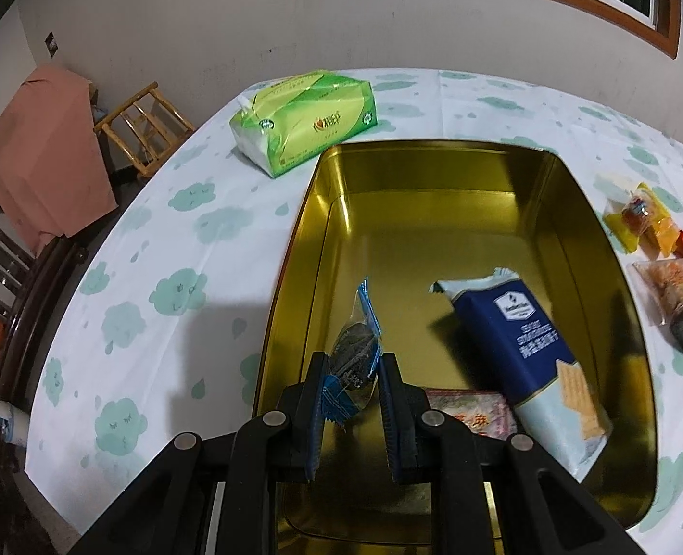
Say the depth of point (308, 176). Report lengths in centimetres. Roughly is fine.

Roughly 26 cm from the viewpoint.

Say the depth of point (459, 488). Report lengths in centimetres. Roughly is fine.

Roughly 5 cm from the viewpoint.

Say the depth of point (382, 156). Report lengths in centimetres. Roughly is fine.

Roughly 20 cm from the viewpoint.

